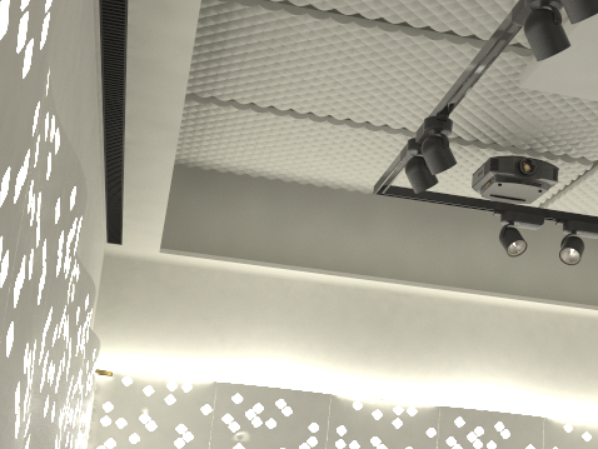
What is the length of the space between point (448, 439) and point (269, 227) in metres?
1.52

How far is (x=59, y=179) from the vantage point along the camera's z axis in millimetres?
2168

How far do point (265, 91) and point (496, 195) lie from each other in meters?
1.17

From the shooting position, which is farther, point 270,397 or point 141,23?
point 270,397

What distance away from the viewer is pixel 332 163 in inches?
221

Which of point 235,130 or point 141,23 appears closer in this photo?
point 141,23

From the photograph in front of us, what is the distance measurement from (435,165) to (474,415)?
8.60 ft

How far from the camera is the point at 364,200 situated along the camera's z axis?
6.27m

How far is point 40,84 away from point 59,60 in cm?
89

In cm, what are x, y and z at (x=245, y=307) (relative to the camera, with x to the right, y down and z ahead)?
(-28, 44, 602)

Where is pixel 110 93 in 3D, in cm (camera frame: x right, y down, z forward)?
(-61, -43, 367)

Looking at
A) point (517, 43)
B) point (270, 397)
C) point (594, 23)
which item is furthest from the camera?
point (270, 397)

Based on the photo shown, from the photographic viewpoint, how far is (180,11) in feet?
9.92

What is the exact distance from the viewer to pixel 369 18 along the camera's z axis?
3.96m

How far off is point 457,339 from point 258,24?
2.64 m

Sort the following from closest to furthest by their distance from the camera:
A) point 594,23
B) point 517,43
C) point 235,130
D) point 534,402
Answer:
1. point 594,23
2. point 517,43
3. point 235,130
4. point 534,402

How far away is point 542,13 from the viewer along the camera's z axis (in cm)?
269

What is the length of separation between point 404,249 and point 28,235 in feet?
15.2

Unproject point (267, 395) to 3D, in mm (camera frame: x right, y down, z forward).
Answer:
(-161, 884, 5754)

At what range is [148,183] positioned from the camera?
15.1 feet

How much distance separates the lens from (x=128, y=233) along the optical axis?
5447mm

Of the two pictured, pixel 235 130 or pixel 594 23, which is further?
pixel 235 130

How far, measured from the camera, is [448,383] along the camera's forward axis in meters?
6.08
